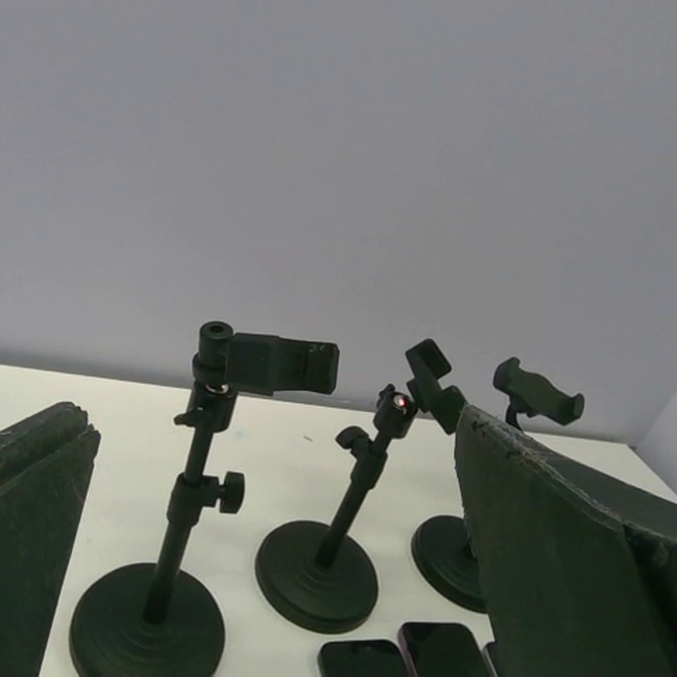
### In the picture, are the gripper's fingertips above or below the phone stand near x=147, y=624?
In the picture, the gripper's fingertips are above the phone stand near x=147, y=624.

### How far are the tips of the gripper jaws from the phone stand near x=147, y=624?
35.6 cm from the fingertips.

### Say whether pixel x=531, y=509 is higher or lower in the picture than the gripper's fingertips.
In the picture, pixel x=531, y=509 appears lower than the gripper's fingertips.

